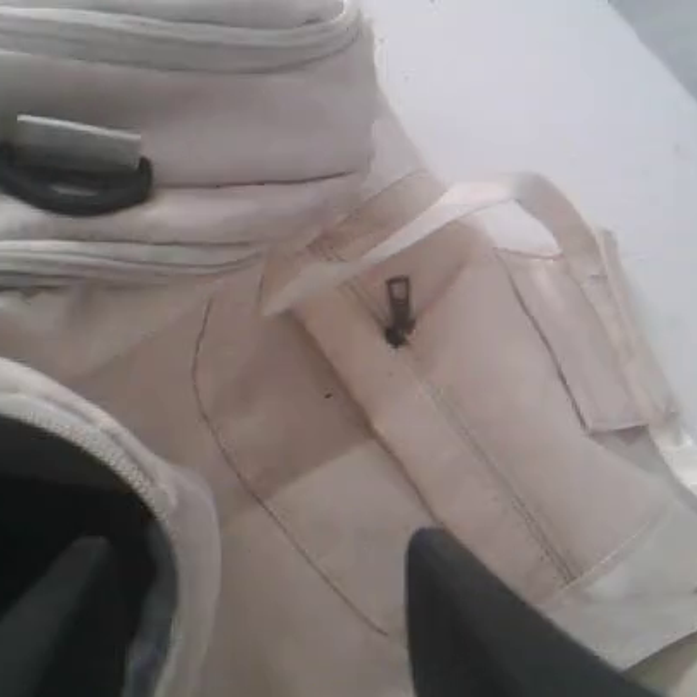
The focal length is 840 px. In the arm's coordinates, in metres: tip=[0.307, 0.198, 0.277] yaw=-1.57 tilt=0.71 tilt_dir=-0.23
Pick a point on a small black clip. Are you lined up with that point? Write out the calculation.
Small black clip: pixel (400, 313)
Where the gripper would land if lowered vertically: (120, 649)
Gap right in the picture ~ 0.130 m
Gap up in the picture ~ 0.162 m
Picture right, in the arm's axes = (cos(yaw), sin(yaw)) = (cos(-1.57), sin(-1.57)) = (0.001, -1.000)
Picture up, in the arm's axes = (-sin(yaw), cos(yaw)) = (1.000, 0.001)
Move = gap right * picture right + gap up * picture up = 0.130 * (0.001, -1.000) + 0.162 * (1.000, 0.001) = (0.162, -0.130) m
Target = tip + move = (0.307, 0.198) + (0.162, -0.130) = (0.469, 0.068) m
Length of the move = sqrt(0.162**2 + (-0.130)**2) = 0.208 m
Lined up (within 0.02 m)? 0.208 >= 0.02, so no
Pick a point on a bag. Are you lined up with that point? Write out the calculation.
Bag: pixel (134, 265)
Where the gripper would land if lowered vertically: (120, 649)
Gap right in the picture ~ -0.012 m
Gap up in the picture ~ 0.115 m
Picture right, in the arm's axes = (cos(yaw), sin(yaw)) = (cos(-1.57), sin(-1.57)) = (0.001, -1.000)
Picture up, in the arm's axes = (-sin(yaw), cos(yaw)) = (1.000, 0.001)
Move = gap right * picture right + gap up * picture up = -0.012 * (0.001, -1.000) + 0.115 * (1.000, 0.001) = (0.115, 0.012) m
Target = tip + move = (0.307, 0.198) + (0.115, 0.012) = (0.422, 0.210) m
Length of the move = sqrt(0.115**2 + 0.012**2) = 0.116 m
Lined up (within 0.02 m)? 0.116 >= 0.02, so no
